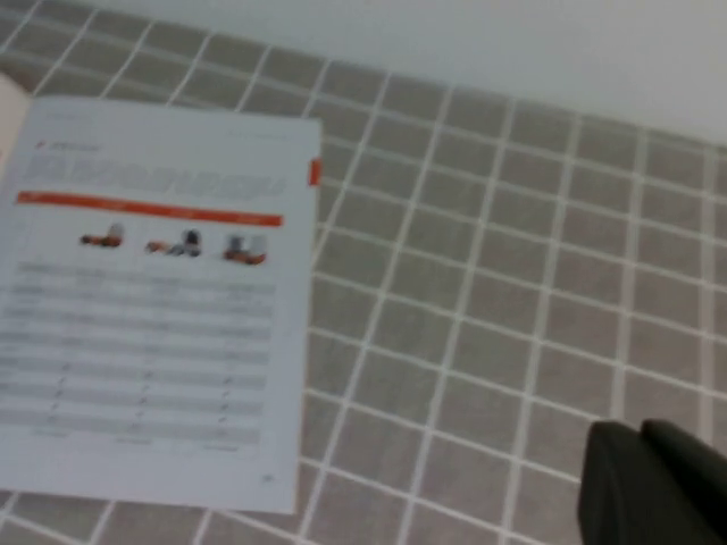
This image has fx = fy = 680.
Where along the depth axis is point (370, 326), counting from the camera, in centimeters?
42.1 centimeters
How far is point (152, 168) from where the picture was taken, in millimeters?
485 millimeters
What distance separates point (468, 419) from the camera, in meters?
0.390 meters
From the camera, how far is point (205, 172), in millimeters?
485 millimeters
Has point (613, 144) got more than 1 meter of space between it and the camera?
no
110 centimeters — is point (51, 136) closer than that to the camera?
yes
